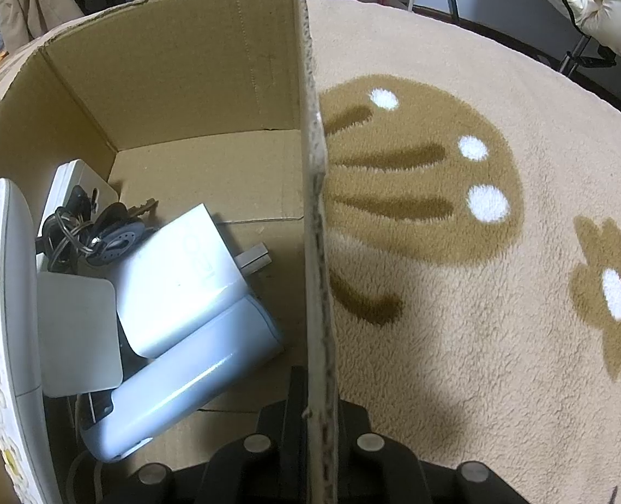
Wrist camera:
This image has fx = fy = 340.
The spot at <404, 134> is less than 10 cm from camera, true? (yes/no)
no
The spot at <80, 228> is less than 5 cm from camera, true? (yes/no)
no
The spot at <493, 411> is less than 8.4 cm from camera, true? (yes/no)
no
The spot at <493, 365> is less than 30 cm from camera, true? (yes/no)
yes
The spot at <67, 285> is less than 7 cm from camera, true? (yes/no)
no
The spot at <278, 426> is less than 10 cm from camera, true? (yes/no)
yes
